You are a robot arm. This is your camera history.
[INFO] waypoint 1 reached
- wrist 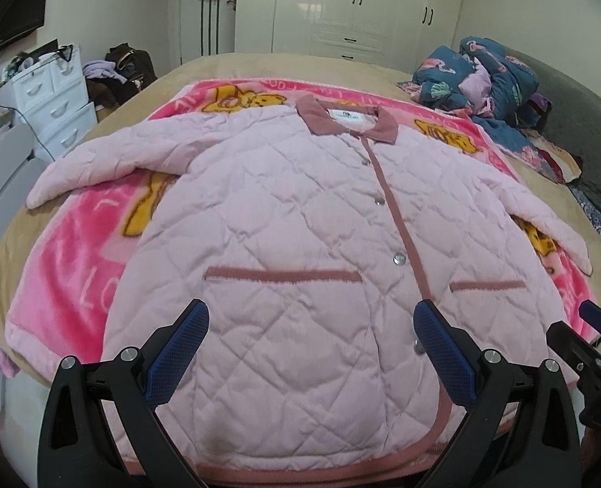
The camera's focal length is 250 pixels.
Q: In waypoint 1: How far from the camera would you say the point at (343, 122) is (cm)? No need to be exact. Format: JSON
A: {"estimate_cm": 50}
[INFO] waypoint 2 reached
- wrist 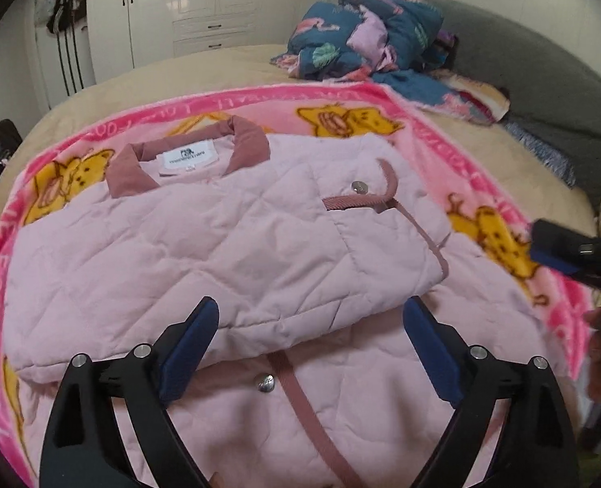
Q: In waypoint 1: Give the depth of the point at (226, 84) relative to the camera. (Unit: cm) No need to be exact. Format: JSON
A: {"estimate_cm": 66}
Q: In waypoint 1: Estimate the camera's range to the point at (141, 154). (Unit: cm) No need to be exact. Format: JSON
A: {"estimate_cm": 32}
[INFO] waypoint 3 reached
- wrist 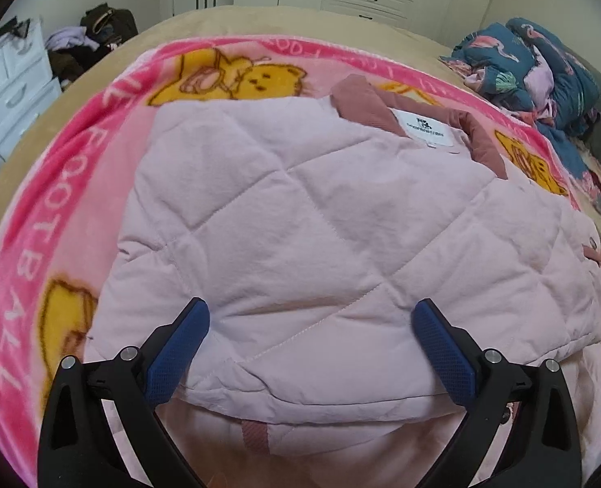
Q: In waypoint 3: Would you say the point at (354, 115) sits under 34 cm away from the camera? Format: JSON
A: {"estimate": true}
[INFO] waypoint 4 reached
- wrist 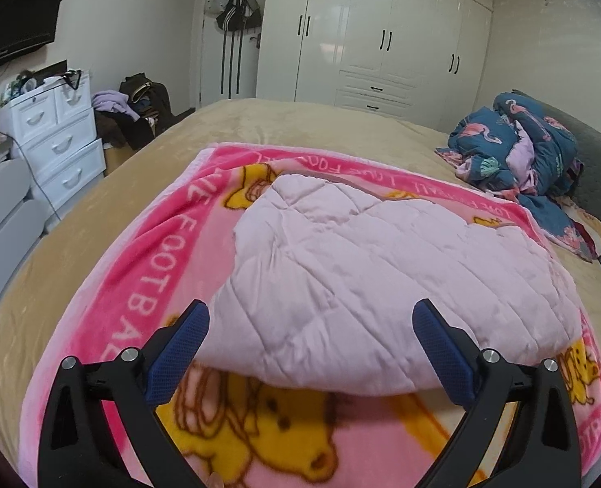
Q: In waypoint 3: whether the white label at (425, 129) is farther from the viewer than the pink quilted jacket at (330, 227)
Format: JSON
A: {"estimate": true}
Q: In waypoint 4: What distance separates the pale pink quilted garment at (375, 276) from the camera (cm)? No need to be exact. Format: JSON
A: {"estimate_cm": 23}
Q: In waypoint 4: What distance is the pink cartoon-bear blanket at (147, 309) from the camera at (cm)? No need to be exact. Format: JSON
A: {"estimate_cm": 27}
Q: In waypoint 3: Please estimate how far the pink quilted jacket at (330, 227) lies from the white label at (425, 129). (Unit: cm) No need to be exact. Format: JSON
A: {"estimate_cm": 24}
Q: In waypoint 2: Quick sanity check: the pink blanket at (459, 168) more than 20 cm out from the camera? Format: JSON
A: {"estimate": true}
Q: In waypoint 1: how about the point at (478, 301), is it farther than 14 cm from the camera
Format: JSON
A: {"estimate": true}
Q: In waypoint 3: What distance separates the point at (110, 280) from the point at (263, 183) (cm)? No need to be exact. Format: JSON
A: {"estimate_cm": 10}
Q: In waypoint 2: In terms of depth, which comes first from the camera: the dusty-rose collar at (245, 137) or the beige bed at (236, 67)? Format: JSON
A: {"estimate": "dusty-rose collar"}
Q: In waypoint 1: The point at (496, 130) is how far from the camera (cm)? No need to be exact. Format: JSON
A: {"estimate_cm": 71}
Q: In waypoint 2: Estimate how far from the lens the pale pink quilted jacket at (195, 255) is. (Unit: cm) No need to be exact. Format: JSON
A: {"estimate_cm": 16}
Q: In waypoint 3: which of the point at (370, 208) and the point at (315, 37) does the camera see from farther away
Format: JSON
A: {"estimate": "point at (315, 37)"}
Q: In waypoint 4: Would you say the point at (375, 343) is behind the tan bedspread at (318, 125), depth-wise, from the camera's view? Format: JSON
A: {"estimate": false}
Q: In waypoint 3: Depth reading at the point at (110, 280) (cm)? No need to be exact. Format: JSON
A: {"estimate_cm": 11}
